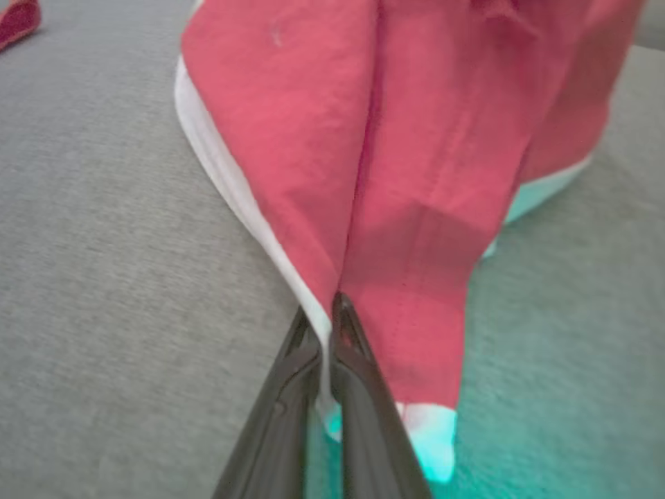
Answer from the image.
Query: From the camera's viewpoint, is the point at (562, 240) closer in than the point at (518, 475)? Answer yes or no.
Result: no
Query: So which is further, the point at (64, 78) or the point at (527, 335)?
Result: point at (64, 78)
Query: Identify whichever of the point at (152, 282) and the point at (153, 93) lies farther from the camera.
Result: point at (153, 93)
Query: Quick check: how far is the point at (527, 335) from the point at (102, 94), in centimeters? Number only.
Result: 20.5
